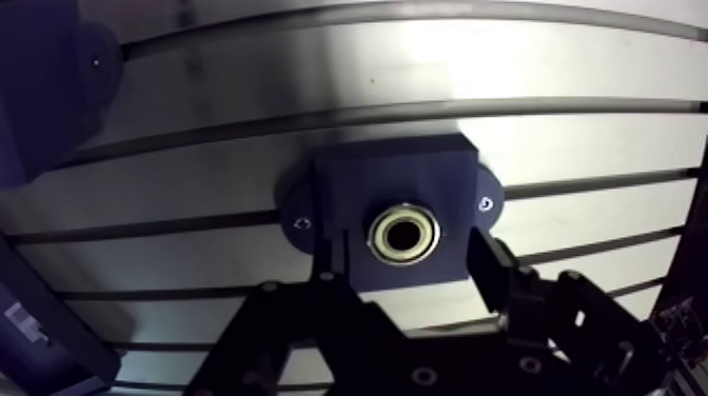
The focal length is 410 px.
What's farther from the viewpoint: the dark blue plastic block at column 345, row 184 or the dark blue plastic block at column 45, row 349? dark blue plastic block at column 45, row 349
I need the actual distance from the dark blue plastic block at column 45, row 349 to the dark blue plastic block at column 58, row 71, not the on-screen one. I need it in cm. 24.8
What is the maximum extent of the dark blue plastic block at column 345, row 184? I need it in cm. 11.8
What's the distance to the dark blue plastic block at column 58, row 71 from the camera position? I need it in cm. 14.5
